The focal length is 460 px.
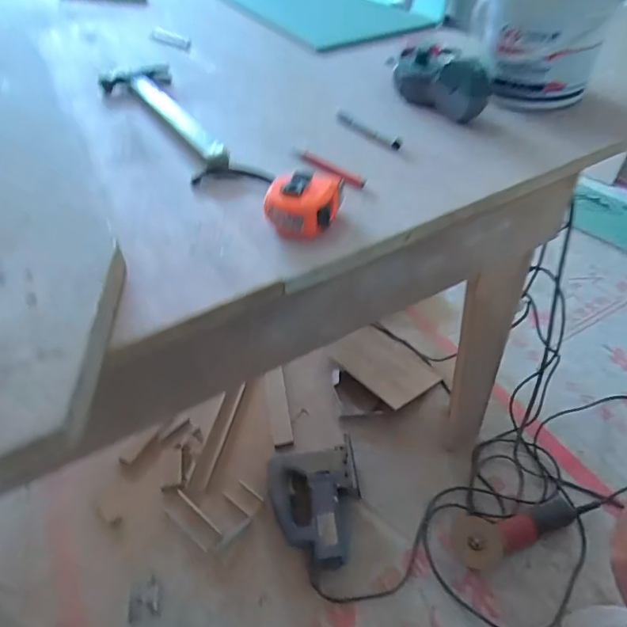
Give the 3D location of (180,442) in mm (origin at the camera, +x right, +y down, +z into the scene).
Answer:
(-320, 311, 1123)

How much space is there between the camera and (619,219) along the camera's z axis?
1.621 meters

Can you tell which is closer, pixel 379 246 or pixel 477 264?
pixel 379 246

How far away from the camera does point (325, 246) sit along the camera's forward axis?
429 millimetres

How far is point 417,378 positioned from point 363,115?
2.545 ft

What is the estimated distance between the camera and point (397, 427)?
1.140m

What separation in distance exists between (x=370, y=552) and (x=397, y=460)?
7.98 inches

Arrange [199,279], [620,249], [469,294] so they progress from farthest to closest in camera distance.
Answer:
[620,249]
[469,294]
[199,279]

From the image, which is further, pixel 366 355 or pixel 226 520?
pixel 366 355

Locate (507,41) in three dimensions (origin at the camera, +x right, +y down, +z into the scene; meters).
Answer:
(0.237, -0.332, 0.568)

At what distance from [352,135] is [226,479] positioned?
2.634 ft

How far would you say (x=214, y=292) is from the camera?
403 millimetres

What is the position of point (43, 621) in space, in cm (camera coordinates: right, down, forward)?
(-54.4, 61.9, 93.6)

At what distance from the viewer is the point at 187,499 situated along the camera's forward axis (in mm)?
1024

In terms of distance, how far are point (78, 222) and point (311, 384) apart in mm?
817

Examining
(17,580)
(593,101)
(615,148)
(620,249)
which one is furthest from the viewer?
(620,249)

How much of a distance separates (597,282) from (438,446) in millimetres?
813

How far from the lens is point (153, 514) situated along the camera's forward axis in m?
1.029

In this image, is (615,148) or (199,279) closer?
(199,279)

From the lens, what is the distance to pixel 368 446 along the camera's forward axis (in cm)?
106.3

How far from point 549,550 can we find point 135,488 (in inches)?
35.25

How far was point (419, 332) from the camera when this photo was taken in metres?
1.329

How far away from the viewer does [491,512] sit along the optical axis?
3.258ft
